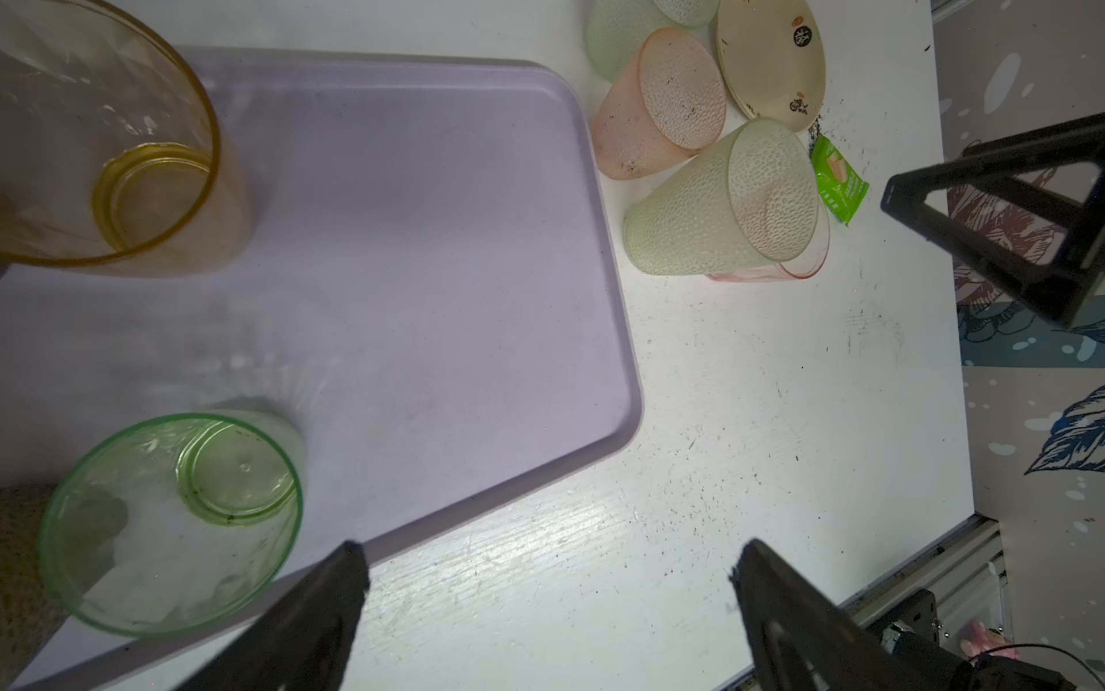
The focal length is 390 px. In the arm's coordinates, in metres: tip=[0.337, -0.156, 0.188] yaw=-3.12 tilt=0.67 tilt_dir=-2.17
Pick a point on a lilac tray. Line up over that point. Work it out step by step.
Lilac tray: at (412, 315)
Where the gripper would land: (435, 438)
Gap right in the image: about -0.015 m
Gap up in the image: about 0.073 m
Image right, in the arm's axes = (cos(yaw), sin(yaw)) = (cos(-3.12), sin(-3.12)) = (-1.000, -0.022)
Image up, in the arm's axes = (-sin(yaw), cos(yaw)) = (0.022, -1.000)
Move = gap right * image right + gap up * image up = -0.015 * (-1.000, -0.022) + 0.073 * (0.022, -1.000) = (0.017, -0.073) m
New position = tip + move = (0.337, -0.156) + (0.017, -0.073) = (0.354, -0.229) m
Length of the move = sqrt(0.017^2 + (-0.073)^2) = 0.075 m
Already lined up (within 0.02 m)? 0.075 >= 0.02, so no
